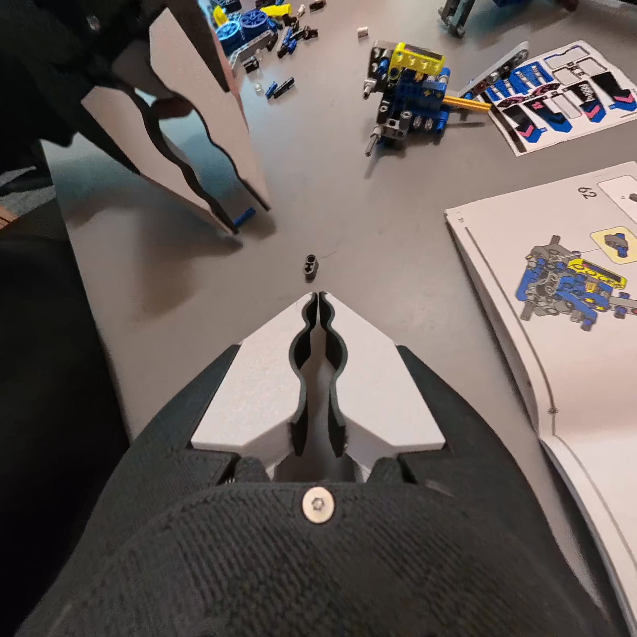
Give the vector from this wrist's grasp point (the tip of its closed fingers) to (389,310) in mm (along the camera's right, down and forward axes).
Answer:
(43, 10, 9)

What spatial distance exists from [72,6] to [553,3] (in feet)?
1.088

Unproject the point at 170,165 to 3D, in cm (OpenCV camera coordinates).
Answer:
(-9.1, -9.4, 16.5)

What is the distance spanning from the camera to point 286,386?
7.9 centimetres

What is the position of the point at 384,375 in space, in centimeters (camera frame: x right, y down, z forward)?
(2.0, 1.8, 8.2)

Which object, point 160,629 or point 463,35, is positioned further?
point 463,35

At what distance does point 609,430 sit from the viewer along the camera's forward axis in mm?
116

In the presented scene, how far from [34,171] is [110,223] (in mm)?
1374

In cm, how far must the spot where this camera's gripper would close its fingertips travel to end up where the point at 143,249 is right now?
17.5

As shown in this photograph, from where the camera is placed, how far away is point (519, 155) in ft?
0.575

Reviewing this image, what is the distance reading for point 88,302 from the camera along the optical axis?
0.224 metres

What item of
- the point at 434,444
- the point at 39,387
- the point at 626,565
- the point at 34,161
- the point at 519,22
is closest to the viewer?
the point at 434,444

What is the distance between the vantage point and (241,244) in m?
0.207

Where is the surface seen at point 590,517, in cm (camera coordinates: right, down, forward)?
(10.3, 7.5, 10.1)

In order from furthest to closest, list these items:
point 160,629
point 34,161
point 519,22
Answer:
point 34,161 → point 519,22 → point 160,629

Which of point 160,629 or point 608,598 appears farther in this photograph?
point 608,598

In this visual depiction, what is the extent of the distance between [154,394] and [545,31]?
1.293 ft

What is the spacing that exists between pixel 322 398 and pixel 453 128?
213 mm

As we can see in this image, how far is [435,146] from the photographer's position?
194 millimetres

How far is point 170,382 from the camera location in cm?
18.0

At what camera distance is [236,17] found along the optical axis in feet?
1.024

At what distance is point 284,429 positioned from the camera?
6.9 centimetres

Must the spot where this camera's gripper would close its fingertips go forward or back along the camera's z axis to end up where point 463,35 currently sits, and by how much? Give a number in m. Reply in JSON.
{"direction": "forward", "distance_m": 0.072}

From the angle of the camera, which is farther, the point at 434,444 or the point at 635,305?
the point at 635,305

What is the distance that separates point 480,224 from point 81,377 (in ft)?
0.865

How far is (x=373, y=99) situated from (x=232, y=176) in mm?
136

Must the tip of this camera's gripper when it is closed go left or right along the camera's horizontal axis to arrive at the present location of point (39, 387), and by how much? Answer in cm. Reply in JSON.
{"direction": "left", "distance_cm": 15.3}
